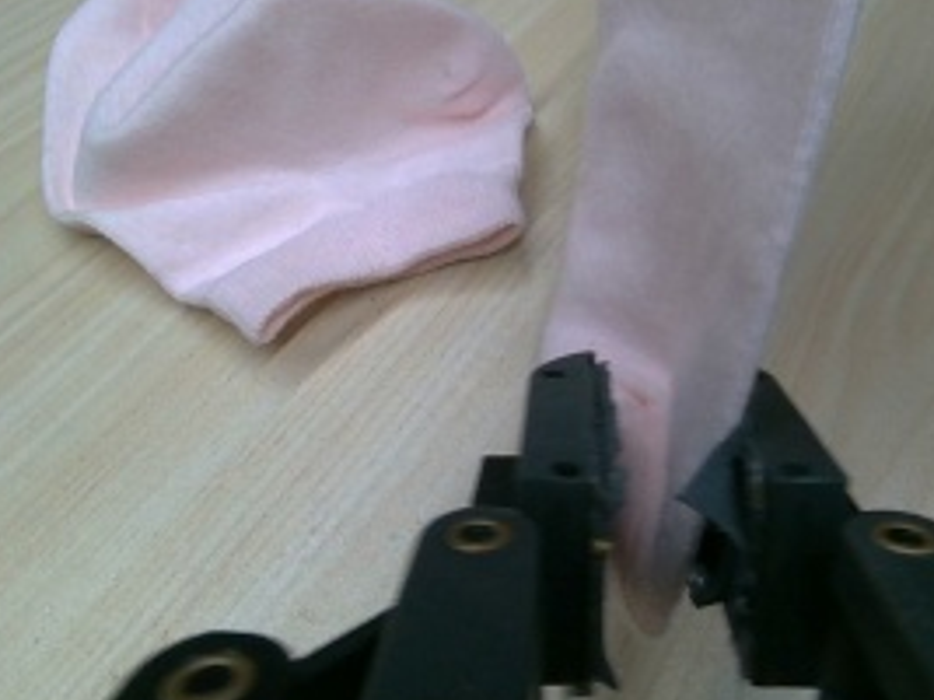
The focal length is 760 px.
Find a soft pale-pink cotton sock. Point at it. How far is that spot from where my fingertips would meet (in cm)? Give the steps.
Where the fingertips would meet: pixel (645, 432), depth ≈ 11.4 cm
Soft pale-pink cotton sock: pixel (288, 106), depth ≈ 16.3 cm
Forward = object depth − fingertip depth = 16.3 − 11.4 = 4.9 cm
Right of the fingertips ≈ -7.3 cm
Down from the fingertips ≈ -6.7 cm
Distance = √(forward² + right² + down²) = √(4.9² + (-7.3)² + (-6.7)²) = 11.1 cm
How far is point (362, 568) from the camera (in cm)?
12.7
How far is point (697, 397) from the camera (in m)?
0.09
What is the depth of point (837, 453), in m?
0.14
